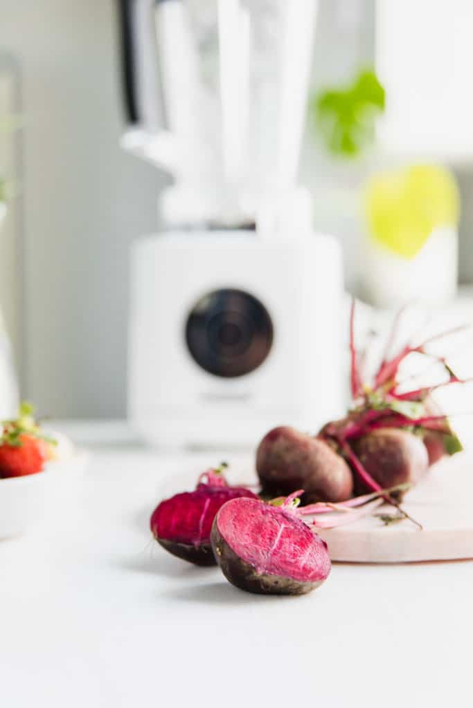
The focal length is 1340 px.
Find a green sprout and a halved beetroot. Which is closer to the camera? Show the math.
Green sprout: pixel (349, 114), depth ≈ 137.6 cm
Halved beetroot: pixel (267, 550), depth ≈ 62.1 cm
Comparison: 62.1 < 137.6
Closer to the camera: halved beetroot
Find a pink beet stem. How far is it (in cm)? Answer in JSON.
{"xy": [350, 502], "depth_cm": 72.6}
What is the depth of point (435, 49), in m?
1.40
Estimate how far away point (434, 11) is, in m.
1.39
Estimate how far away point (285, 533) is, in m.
0.63
